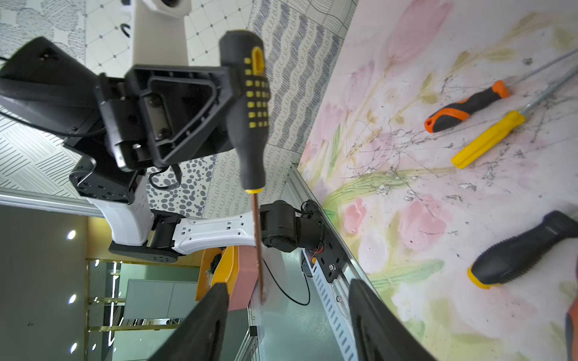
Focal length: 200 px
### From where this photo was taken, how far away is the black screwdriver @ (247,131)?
Approximately 12.7 cm

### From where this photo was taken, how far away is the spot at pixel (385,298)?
Approximately 29.8 cm

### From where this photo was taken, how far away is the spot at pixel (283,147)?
Approximately 69.1 cm

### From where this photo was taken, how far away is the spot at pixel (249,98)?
Approximately 12.3 cm

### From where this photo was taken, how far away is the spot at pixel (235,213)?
Approximately 76.8 cm

